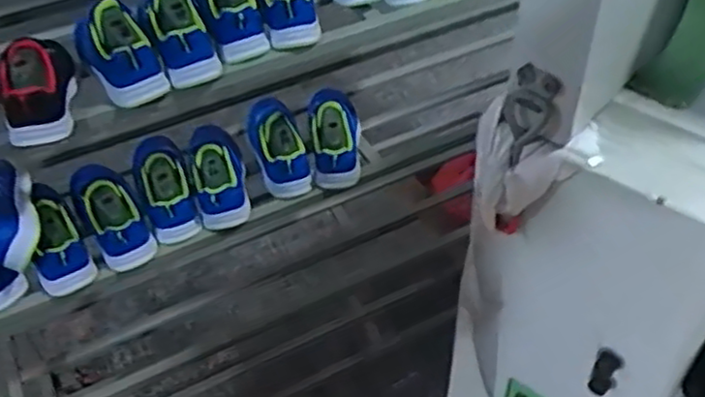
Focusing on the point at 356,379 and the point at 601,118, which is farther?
the point at 356,379

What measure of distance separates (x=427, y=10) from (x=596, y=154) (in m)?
0.561

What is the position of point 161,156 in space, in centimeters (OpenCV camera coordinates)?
(-24.8, -5.5, 90.5)

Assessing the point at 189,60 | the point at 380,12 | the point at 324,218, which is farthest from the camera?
the point at 324,218

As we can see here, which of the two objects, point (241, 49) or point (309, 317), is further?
point (309, 317)

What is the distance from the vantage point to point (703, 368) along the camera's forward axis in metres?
0.443

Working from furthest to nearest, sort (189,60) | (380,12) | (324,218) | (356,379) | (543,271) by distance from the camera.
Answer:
(324,218) > (356,379) > (380,12) > (189,60) > (543,271)

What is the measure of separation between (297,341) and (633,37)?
107.0 centimetres

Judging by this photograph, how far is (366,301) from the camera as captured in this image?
1396 mm

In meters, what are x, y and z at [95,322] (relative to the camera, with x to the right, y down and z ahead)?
(-0.576, 0.279, 1.563)

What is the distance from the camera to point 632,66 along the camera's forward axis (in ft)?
1.309

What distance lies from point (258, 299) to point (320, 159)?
0.597 m

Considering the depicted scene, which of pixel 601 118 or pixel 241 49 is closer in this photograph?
pixel 601 118

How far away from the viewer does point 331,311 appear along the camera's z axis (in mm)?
1364

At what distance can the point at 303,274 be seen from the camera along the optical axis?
149.1 centimetres

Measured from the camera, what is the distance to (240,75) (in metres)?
0.806

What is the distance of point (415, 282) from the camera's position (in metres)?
1.379

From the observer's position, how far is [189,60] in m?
0.739

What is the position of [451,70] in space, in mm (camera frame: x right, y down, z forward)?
(166, -215, 1169)

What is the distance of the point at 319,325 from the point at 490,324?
0.905m

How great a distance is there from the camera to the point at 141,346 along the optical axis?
145.2 cm

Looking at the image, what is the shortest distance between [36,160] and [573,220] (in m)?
0.901

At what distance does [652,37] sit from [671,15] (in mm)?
22
